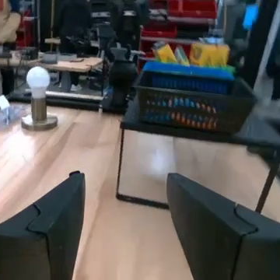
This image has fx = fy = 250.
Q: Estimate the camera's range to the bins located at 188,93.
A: 34.0 cm
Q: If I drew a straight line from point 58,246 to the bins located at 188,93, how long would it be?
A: 30.1 cm
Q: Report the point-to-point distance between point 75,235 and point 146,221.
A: 30.0 cm
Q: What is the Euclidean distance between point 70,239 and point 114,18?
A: 59.7 cm
